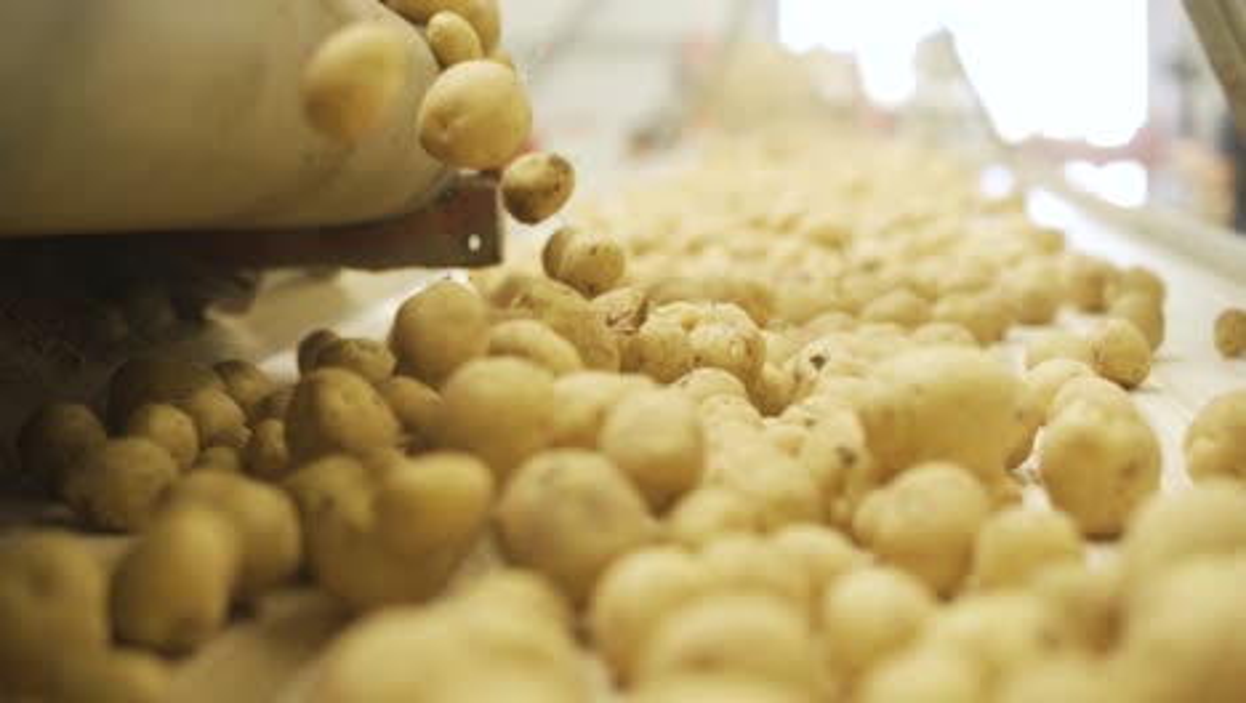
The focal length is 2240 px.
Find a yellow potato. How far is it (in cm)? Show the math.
Position in the image: (571, 517)
Opposite edges: (499, 507), (653, 531)
Span in the image = sqrt((653 - 499)^2 + (531 - 507)^2) = 156 px
Physical span ≈ 6.1 cm
Distance = focal length * physical span / span in the image = 2240 * 6.1 / 156 = 87.6 cm
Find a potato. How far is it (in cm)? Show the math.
Position in the image: (733, 643)
Opposite edges: (648, 643), (813, 645)
Span in the image = sqrt((813 - 648)^2 + (645 - 643)^2) = 165 px
Physical span ≈ 5.6 cm
Distance = focal length * physical span / span in the image = 2240 * 5.6 / 165 = 76.0 cm
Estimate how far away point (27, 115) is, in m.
0.920
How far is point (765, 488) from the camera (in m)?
0.933
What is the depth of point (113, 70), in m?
0.949
